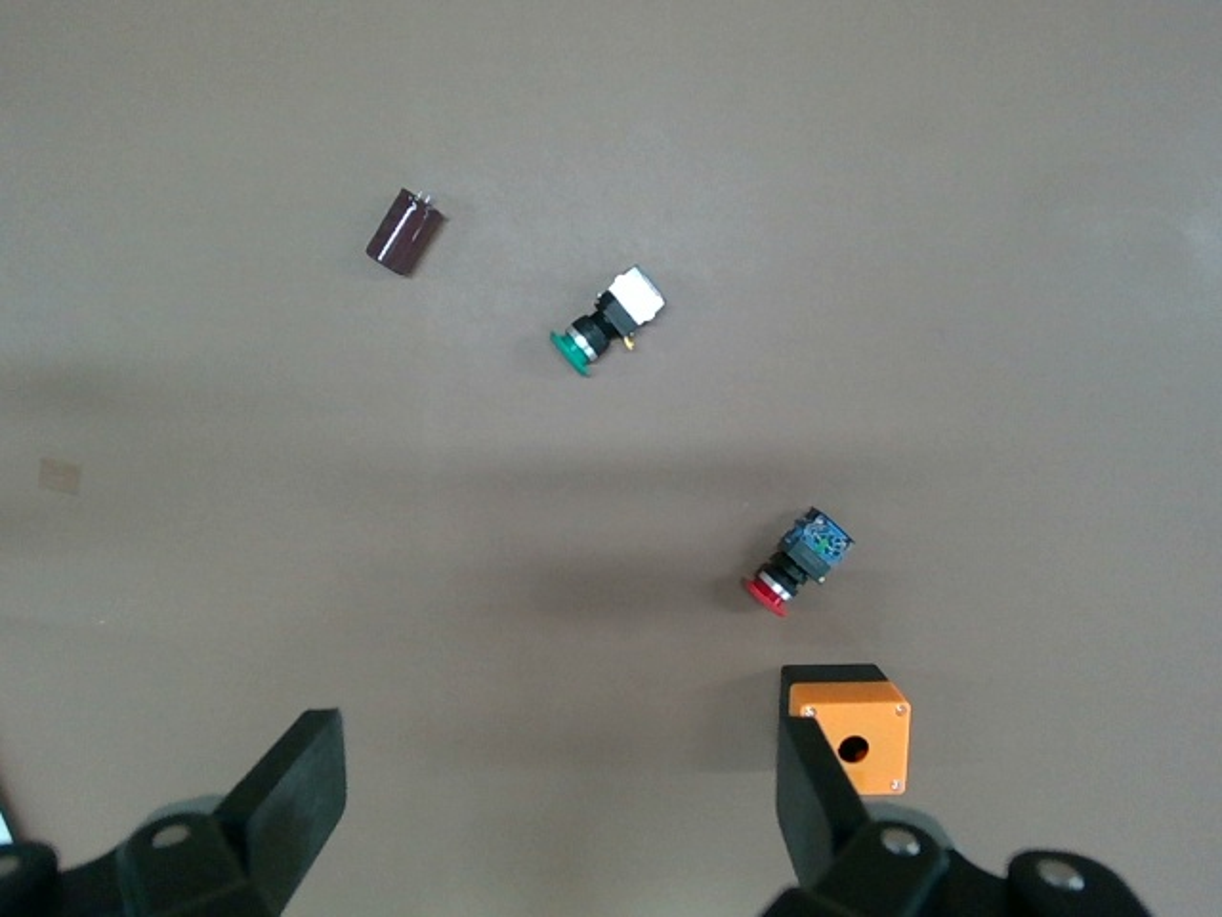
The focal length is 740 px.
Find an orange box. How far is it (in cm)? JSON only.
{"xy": [850, 723], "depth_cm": 51.4}
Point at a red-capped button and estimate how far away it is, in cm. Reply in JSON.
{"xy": [793, 564], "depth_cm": 54.2}
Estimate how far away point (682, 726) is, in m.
0.581
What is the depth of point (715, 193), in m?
0.515
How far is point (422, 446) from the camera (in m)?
0.543
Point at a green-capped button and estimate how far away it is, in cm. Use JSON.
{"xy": [608, 323], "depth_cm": 50.8}
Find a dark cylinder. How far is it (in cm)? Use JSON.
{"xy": [405, 230], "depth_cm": 49.5}
